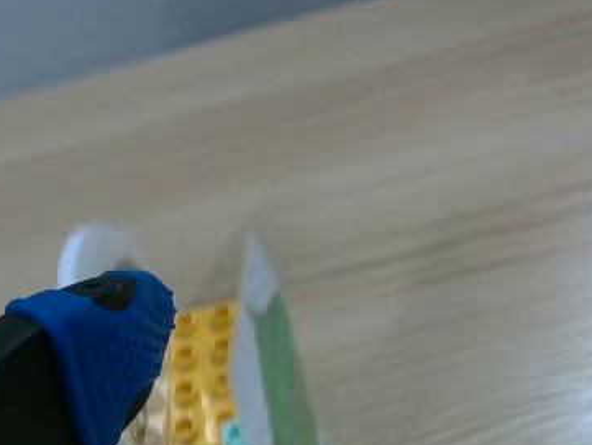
Please report the distance between the lens and the spot at 212,296. [cm] A rough figure will do. Just the number. 32
For this image, determine the depth of the spot at 200,56. [cm] A rough figure will do. Just the number. 46
Which of the two, the spot at 553,337 or the spot at 259,94, is further from the camera? spot at 259,94
Guess how far the spot at 79,339 is from the lens. [cm] A rough figure will do. Just the number. 9
How far away from the viewer does the spot at 509,165 sit? [cm] A rough figure will do. Just the number. 32
Estimate depth: the spot at 422,404. [cm] A rough figure will do. Just the number. 25
